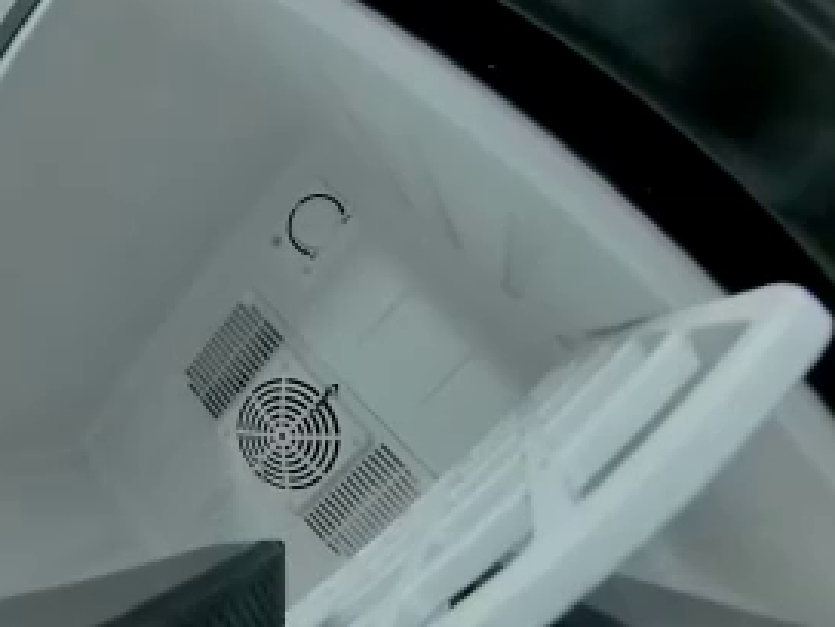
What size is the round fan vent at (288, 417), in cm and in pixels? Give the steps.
Physical size ≈ 8.3 cm
Edge pixels: (288, 376), (288, 490)
Size in the image = 490 − 376 = 114 px
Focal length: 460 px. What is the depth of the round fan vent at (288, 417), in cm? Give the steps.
Depth = focal length × physical size / size in the image = 460 × 8.3 / 114 = 33.5 cm
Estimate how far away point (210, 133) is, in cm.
24.7
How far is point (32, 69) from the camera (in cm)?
14.7
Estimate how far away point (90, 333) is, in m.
0.29
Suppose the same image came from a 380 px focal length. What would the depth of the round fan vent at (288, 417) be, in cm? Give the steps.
Depth = focal length × physical size / size in the image = 380 × 8.3 / 114 = 27.7 cm
